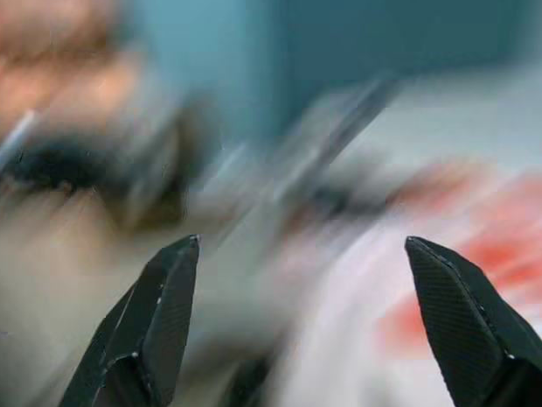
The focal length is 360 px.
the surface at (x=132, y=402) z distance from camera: 3 inches
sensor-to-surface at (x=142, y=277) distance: 3 inches
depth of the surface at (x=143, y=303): 3 inches
